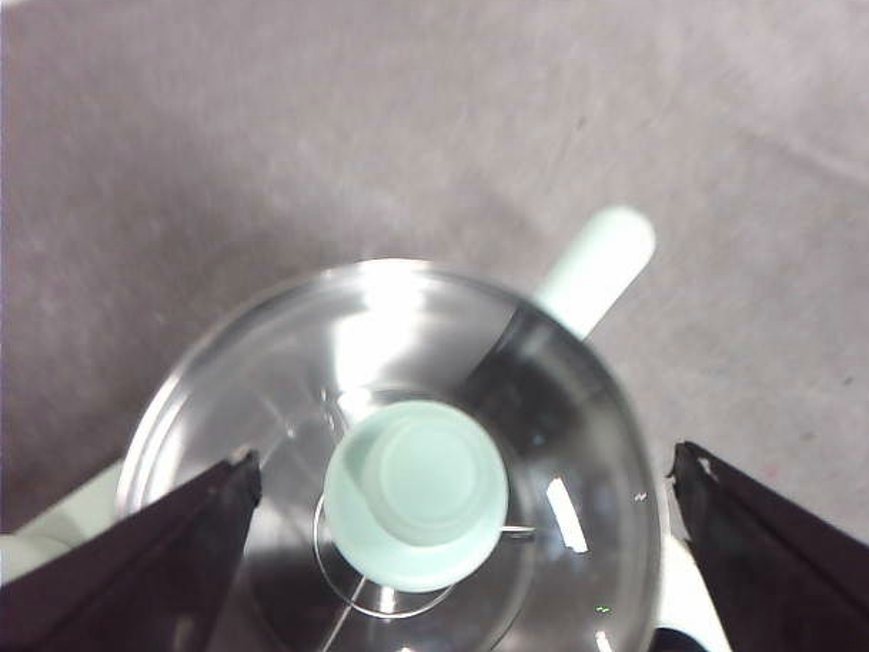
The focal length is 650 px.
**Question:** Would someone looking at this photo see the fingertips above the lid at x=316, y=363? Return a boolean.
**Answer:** False.

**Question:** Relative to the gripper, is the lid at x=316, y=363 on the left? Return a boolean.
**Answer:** true

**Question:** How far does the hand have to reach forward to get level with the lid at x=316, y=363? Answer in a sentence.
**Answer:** In the gripper's forward direction, the gap from the tips to the lid at x=316, y=363 measures 0.09 metres.

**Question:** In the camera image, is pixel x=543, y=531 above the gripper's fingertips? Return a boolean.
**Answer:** False.

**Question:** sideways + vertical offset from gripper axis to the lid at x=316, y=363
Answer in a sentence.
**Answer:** The alignment correction needed for the lid at x=316, y=363 in the gripper's frame is 0.05 metres to the left and 0.02 metres down.

